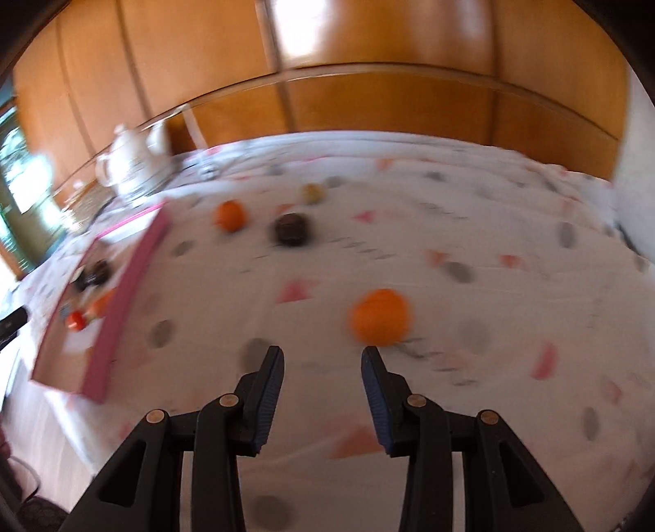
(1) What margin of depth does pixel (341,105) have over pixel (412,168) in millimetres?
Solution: 70 mm.
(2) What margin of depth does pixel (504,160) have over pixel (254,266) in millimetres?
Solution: 84 mm.
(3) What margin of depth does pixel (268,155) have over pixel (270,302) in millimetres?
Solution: 210 mm.
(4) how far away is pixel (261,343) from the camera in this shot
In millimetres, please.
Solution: 185 mm.
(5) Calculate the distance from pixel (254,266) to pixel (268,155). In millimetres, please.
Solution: 289 mm.
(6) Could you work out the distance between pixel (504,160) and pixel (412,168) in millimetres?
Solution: 220 mm.
